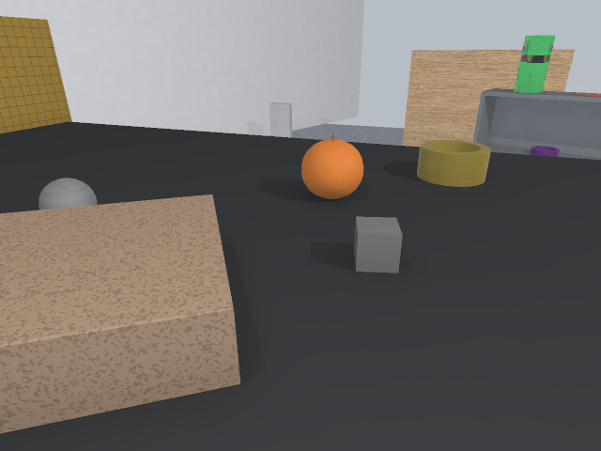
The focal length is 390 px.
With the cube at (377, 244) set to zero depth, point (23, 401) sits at -0.141 m.
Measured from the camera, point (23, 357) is 0.190 m away.
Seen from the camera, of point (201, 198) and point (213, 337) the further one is point (201, 198).
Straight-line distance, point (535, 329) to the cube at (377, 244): 0.132 m.
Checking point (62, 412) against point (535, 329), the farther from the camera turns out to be point (535, 329).
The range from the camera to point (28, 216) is 0.331 m.
